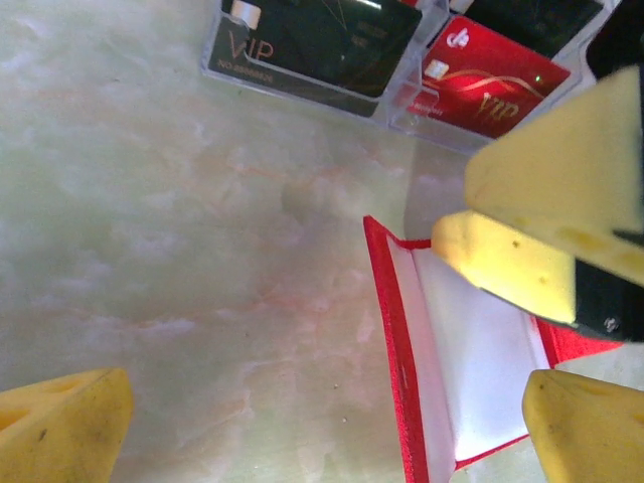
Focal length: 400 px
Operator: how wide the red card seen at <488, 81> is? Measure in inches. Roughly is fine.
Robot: I'd estimate 2 in.
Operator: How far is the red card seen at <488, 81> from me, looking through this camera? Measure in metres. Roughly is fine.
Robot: It's 0.21 m away.
